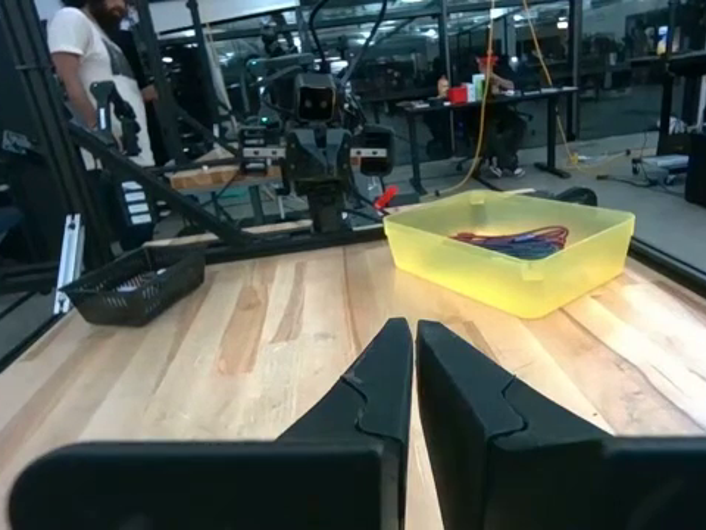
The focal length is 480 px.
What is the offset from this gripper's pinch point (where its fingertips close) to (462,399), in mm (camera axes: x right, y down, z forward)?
(1, 3, -36)

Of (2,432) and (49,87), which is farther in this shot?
(49,87)

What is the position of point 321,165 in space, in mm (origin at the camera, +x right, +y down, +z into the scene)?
(-37, -120, 583)

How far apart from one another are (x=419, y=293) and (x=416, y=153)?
4.100 m

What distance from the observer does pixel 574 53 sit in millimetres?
4298

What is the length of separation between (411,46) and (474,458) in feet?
15.178

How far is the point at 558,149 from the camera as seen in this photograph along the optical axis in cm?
482.6

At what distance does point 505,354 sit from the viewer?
422 mm

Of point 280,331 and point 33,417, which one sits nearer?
point 33,417

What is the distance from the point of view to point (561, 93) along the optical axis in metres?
4.268

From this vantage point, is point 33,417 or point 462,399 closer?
point 462,399

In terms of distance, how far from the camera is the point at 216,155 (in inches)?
77.12

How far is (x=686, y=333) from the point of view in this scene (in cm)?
40.7

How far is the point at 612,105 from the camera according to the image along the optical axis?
4.672 metres

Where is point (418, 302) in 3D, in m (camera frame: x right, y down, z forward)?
(0.075, 0.042, 0.541)

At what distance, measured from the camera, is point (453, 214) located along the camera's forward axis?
2.329ft

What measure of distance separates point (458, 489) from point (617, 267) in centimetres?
51.7

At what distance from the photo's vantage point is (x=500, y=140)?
14.761ft

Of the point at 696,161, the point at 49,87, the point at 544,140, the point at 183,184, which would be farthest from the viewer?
the point at 544,140

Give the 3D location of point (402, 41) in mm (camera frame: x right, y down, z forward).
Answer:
(441, -1976, 4210)

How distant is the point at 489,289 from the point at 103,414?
38.1 centimetres

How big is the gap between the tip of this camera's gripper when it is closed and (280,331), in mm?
426

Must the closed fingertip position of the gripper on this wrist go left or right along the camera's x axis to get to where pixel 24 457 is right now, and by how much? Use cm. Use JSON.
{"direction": "left", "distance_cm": 26.9}

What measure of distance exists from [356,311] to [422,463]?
0.245 metres

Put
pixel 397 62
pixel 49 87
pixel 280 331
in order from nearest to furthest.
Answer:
1. pixel 280 331
2. pixel 49 87
3. pixel 397 62

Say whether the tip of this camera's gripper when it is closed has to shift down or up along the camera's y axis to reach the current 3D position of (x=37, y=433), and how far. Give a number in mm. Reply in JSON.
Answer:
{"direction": "down", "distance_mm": 122}

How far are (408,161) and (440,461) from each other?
4787 mm
